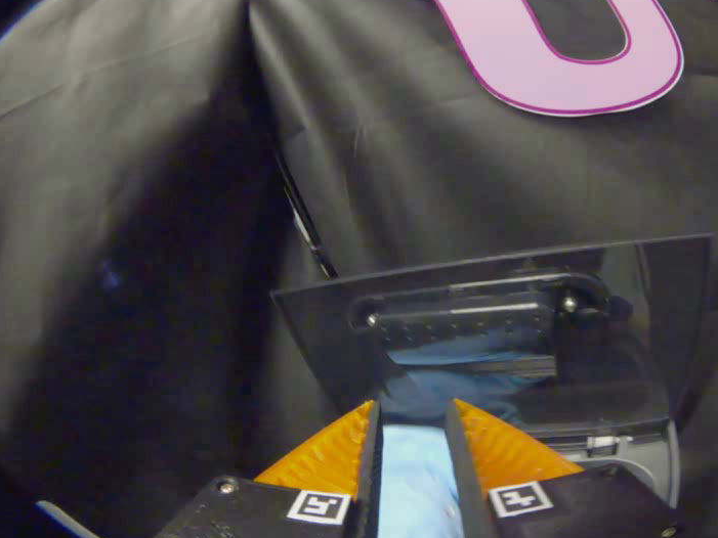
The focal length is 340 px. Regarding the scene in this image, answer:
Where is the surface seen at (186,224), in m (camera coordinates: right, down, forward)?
(-0.185, -0.053, 0.323)

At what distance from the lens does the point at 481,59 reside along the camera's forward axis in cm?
27.2

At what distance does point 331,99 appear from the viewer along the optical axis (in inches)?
13.89

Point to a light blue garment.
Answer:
(412, 501)

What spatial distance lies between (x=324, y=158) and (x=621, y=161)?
34.2cm

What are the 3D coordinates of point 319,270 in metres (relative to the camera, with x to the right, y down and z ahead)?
(-0.057, 0.002, 0.473)

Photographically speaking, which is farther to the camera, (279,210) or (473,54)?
(279,210)

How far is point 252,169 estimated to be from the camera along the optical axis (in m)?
0.383

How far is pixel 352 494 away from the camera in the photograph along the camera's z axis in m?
0.075

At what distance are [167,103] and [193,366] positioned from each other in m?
0.323

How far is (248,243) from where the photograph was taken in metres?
0.396

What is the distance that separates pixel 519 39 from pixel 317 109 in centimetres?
25.1

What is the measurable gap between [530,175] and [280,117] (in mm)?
313

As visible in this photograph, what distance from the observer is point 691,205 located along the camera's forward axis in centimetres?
21.9

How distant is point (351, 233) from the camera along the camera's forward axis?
1.421ft

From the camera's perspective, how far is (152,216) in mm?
286

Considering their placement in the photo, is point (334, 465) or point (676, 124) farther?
point (676, 124)

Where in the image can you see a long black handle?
(468, 312)
